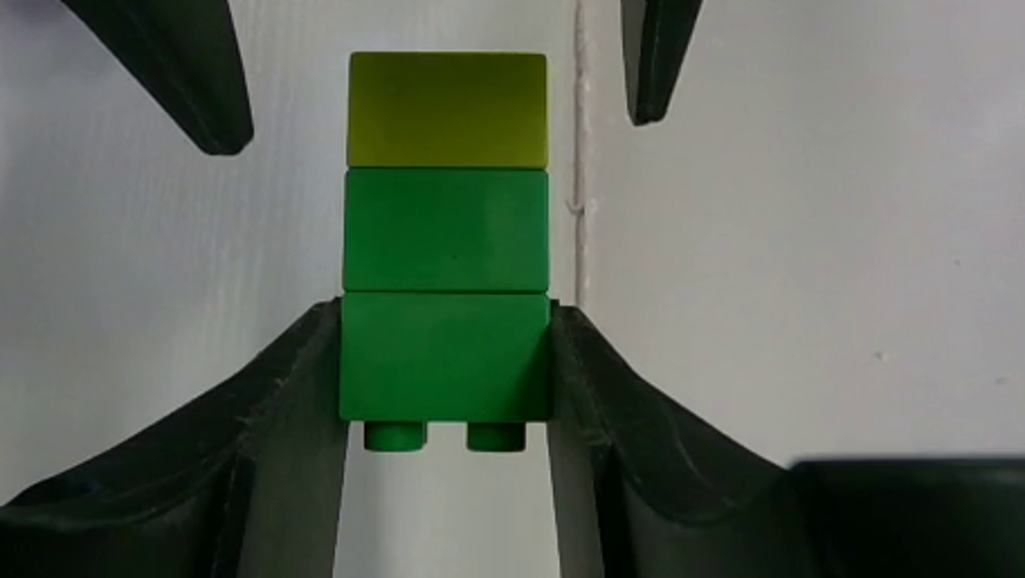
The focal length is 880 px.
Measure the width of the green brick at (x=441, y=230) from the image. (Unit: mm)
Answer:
19 millimeters.
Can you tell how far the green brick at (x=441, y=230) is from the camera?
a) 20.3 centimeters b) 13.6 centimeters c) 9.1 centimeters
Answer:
b
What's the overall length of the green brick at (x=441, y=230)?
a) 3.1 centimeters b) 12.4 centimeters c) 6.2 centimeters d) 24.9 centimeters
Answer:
a
